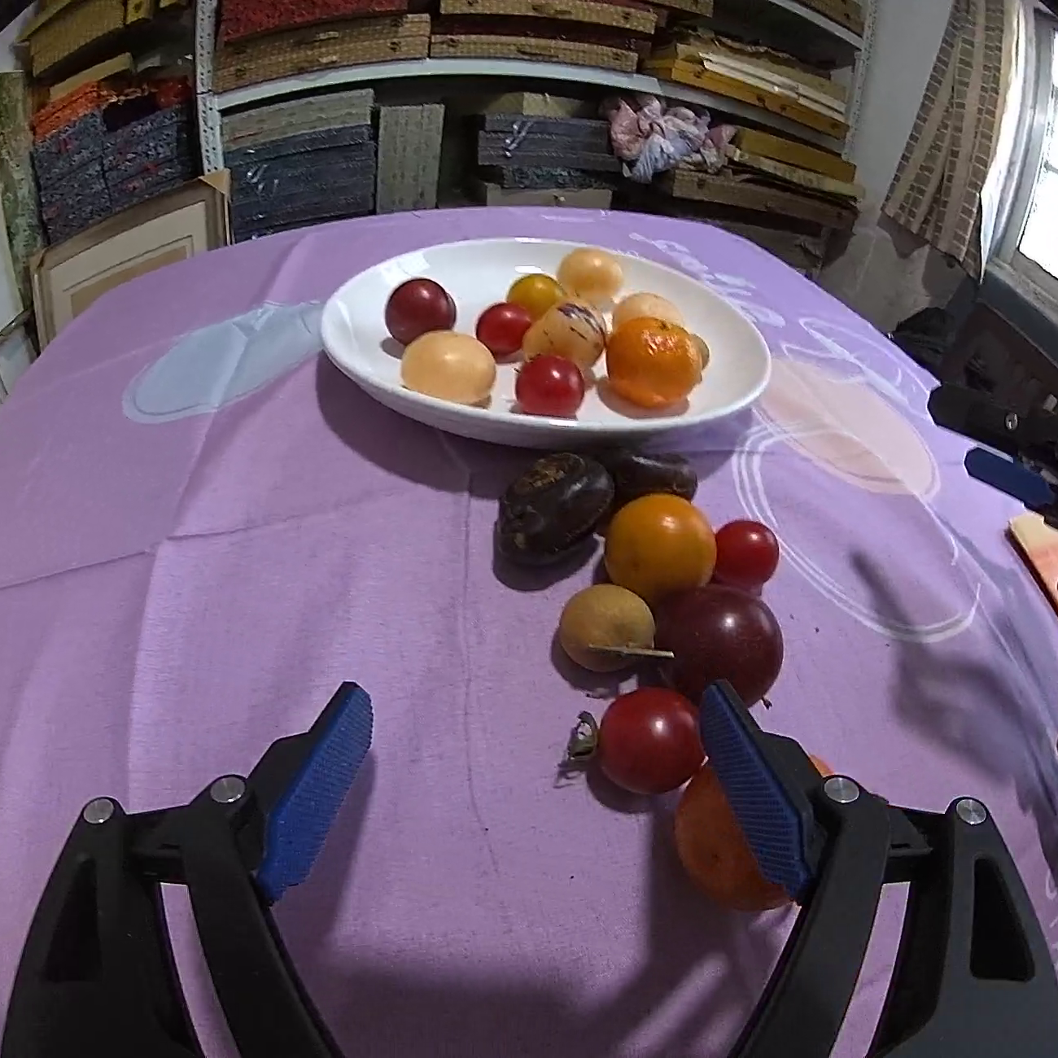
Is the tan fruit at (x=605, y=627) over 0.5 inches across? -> yes
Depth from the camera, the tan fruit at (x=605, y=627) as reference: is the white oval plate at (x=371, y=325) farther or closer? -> farther
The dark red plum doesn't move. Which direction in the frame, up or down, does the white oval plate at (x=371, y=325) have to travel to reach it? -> down
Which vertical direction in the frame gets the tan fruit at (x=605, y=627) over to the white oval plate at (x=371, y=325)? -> up
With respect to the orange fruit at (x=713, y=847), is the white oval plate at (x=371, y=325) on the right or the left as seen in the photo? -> left
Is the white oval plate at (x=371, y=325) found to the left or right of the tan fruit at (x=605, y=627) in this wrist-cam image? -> left
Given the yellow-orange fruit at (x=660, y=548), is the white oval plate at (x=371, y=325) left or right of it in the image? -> left
